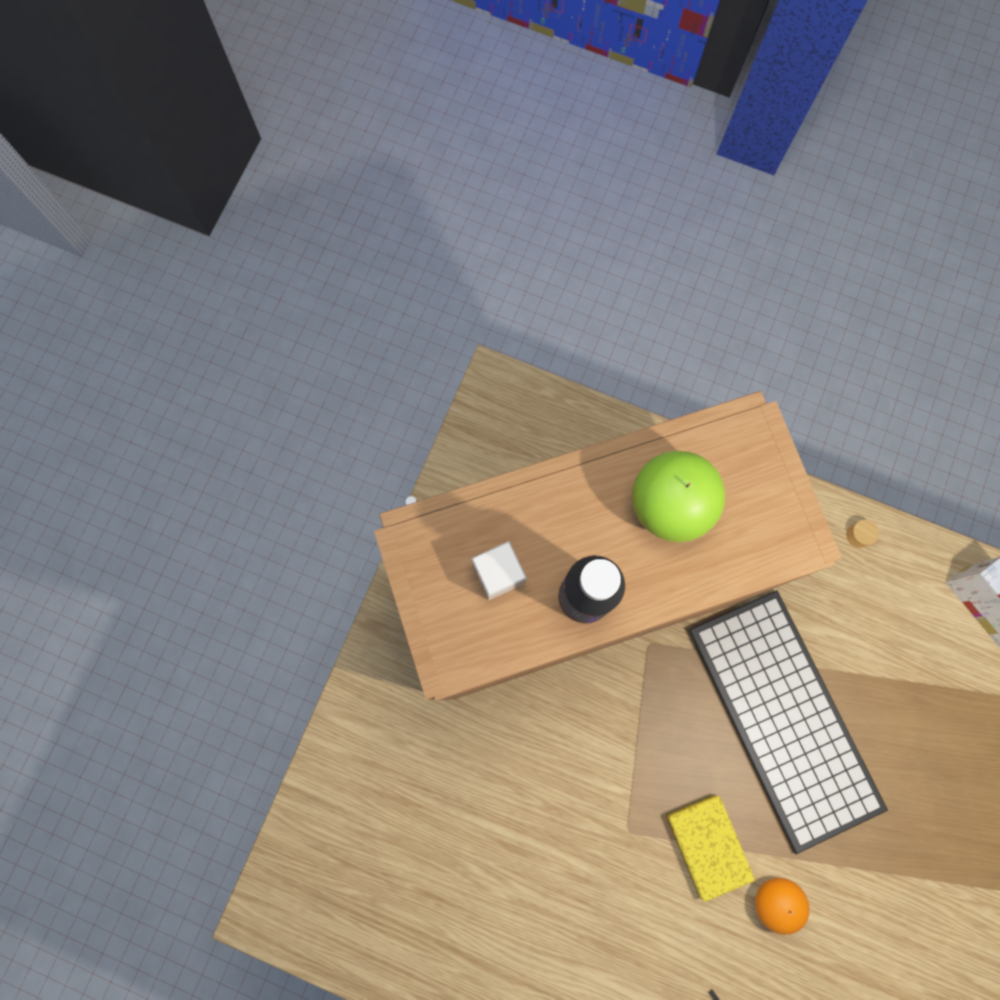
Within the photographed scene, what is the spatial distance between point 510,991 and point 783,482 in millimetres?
705

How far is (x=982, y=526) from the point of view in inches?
77.58

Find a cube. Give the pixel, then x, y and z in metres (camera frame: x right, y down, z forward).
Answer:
[499,570], at (0.000, 0.062, 0.783)

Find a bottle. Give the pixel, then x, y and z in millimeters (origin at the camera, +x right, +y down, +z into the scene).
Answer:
[591,589], at (71, 69, 693)

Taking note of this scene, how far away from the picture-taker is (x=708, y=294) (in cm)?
208.5

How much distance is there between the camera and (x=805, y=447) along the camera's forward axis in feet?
6.585

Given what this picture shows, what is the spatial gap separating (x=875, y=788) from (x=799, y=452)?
1.019 metres

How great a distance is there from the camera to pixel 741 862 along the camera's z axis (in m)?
1.092

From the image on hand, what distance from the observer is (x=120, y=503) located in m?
1.971

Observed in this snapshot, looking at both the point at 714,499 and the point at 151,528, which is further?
the point at 151,528

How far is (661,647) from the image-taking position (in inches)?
46.12

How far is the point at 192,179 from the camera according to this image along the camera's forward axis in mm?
1940

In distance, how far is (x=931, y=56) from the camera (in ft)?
7.303

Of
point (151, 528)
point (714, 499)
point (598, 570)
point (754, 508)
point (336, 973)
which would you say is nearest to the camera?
point (598, 570)

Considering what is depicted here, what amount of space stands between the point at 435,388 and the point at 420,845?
1.141m

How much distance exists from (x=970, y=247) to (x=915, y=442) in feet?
1.674

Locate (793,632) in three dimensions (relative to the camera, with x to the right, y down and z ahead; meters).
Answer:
(0.381, 0.172, 1.163)

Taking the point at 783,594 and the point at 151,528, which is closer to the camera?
the point at 783,594

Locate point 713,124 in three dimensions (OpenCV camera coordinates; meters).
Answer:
(0.520, -0.914, 2.181)
